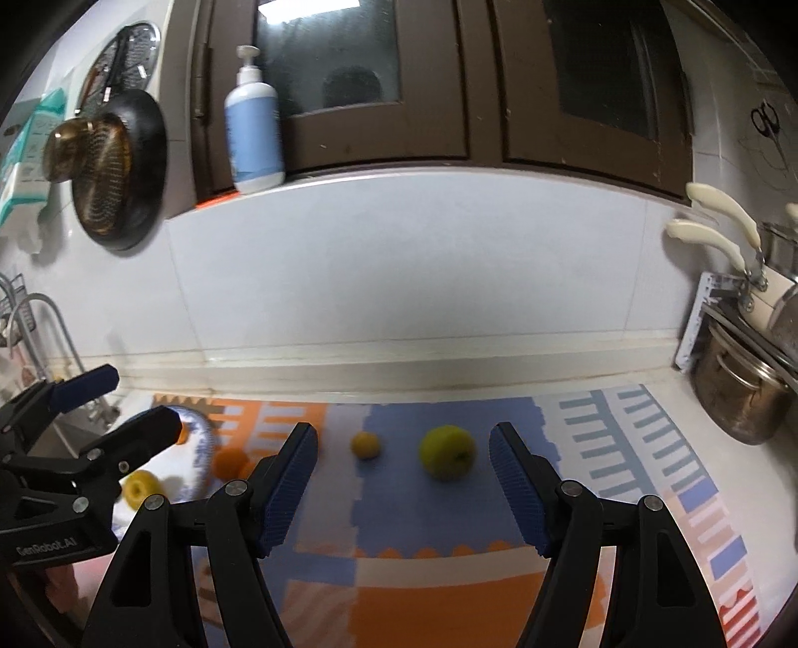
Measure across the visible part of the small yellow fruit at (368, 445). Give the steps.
Actual span ≈ 2.9 cm
Edge pixels: (350, 445), (381, 445)
Span in the image = 381 - 350 = 31 px
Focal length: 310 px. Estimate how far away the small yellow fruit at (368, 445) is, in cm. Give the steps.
Distance = focal length · actual span / span in the image = 310 · 2.9 / 31 = 29.0 cm
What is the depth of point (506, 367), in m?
0.35
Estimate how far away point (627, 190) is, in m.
0.26
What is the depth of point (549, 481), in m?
0.08
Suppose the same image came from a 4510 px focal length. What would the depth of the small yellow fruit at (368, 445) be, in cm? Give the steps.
Distance = focal length · actual span / span in the image = 4510 · 2.9 / 31 = 421.9 cm
